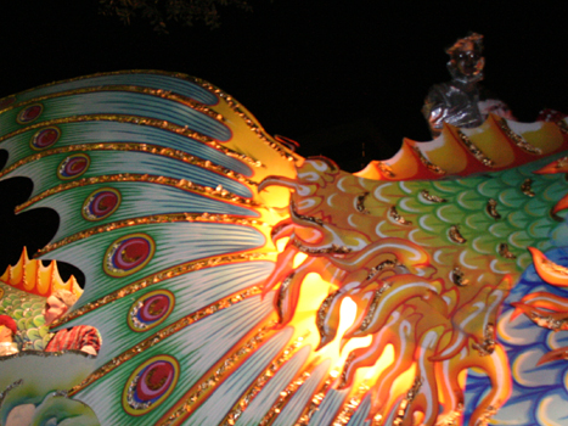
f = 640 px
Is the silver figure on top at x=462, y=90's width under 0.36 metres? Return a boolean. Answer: False
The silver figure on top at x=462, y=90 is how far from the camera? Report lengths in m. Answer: Around 4.30 metres.
